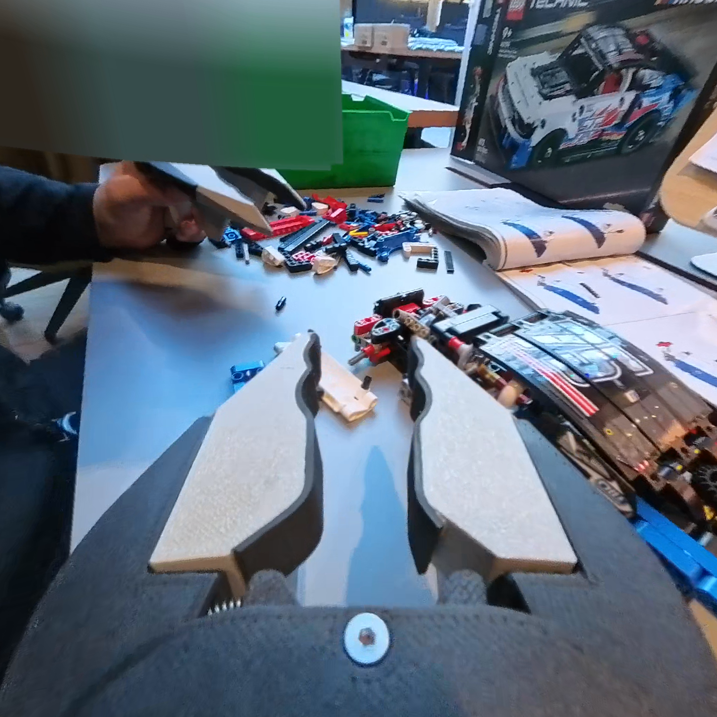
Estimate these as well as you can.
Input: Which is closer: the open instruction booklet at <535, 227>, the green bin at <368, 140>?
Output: open instruction booklet
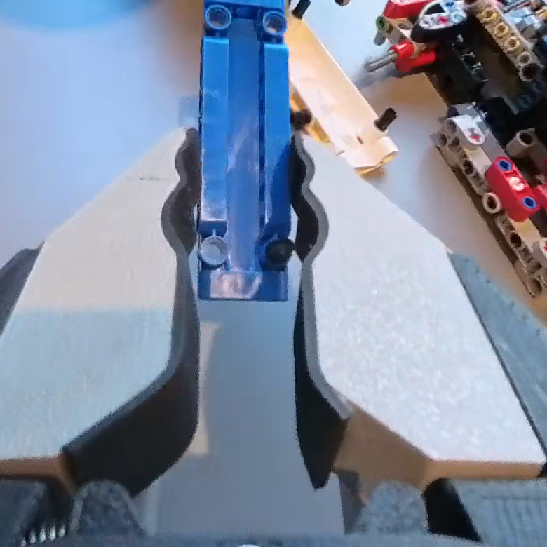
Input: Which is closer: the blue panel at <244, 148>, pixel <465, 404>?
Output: pixel <465, 404>
